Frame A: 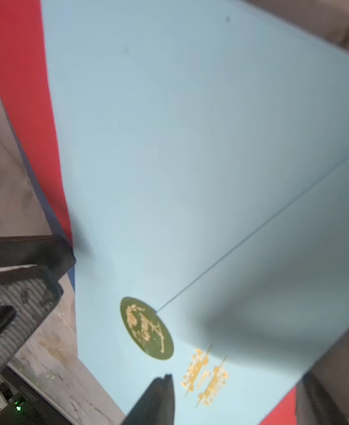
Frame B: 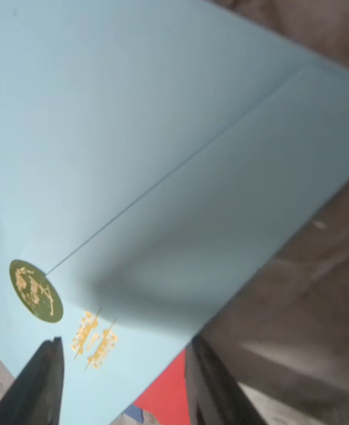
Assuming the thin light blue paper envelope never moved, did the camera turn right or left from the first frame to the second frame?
right
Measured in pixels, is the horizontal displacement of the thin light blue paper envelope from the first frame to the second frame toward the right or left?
left
